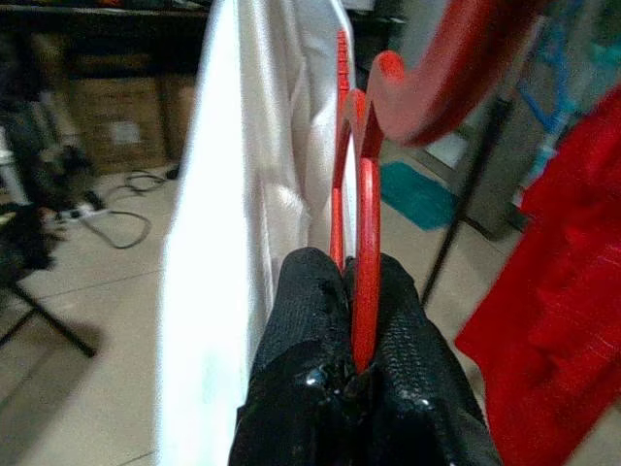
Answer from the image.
Identify the one closer to the camera: pixel (534, 430) or pixel (603, 405).
(a) pixel (534, 430)
(b) pixel (603, 405)
Answer: (b) pixel (603, 405)
Which is farther away in this picture, pixel (301, 153) or pixel (585, 314)?
(a) pixel (585, 314)
(b) pixel (301, 153)
Answer: (a) pixel (585, 314)
Is the camera more than 43 centimetres away from pixel (21, 267)?
(a) Yes
(b) No
Answer: (a) Yes
Estimate, in the real 3D scene, the distance from pixel (585, 314) to pixel (534, 430).
(a) 35 centimetres
(b) 10 centimetres
(c) 23 centimetres
(d) 15 centimetres
Answer: (c) 23 centimetres
Work out which of pixel (303, 256) and pixel (589, 308) is closer to the camera.
(a) pixel (589, 308)
(b) pixel (303, 256)
Answer: (b) pixel (303, 256)
Work out how far pixel (589, 308) is from pixel (301, 153).
(a) 46 centimetres
(b) 98 centimetres
Answer: (a) 46 centimetres
Now find how far pixel (303, 256) is from pixel (21, 267).
(a) 104 centimetres
(b) 65 centimetres
Answer: (a) 104 centimetres
